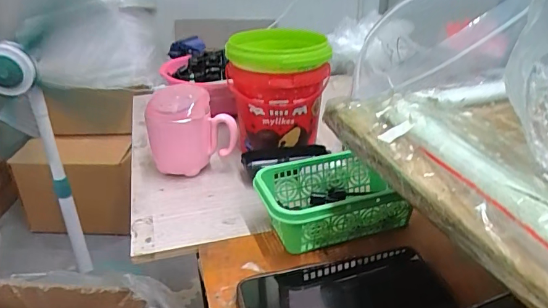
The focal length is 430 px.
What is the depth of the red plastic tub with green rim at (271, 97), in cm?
58.8
